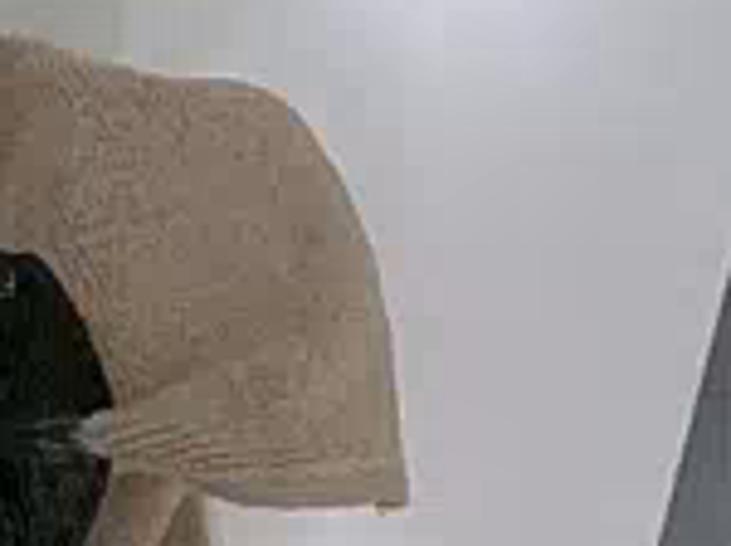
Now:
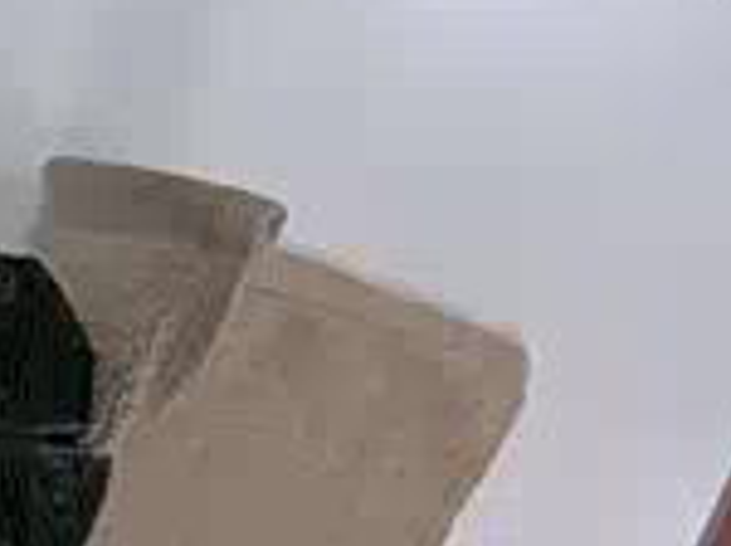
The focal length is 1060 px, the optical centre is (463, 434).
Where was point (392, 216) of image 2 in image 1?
out of view
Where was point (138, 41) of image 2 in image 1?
out of view
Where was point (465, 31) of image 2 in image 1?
out of view
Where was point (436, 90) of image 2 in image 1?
out of view
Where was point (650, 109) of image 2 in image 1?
out of view
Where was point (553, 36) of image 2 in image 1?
out of view
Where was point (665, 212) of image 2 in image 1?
out of view
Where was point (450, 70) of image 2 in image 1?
out of view
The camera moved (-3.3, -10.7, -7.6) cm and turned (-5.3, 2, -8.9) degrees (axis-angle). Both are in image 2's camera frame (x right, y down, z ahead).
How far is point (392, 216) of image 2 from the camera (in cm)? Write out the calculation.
Same point in image 1: out of view, so can't triangulate
Estimated depth ≈ 36.8 cm
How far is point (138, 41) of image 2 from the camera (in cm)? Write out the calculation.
Same point in image 1: out of view, so can't triangulate
Estimated depth ≈ 28.7 cm
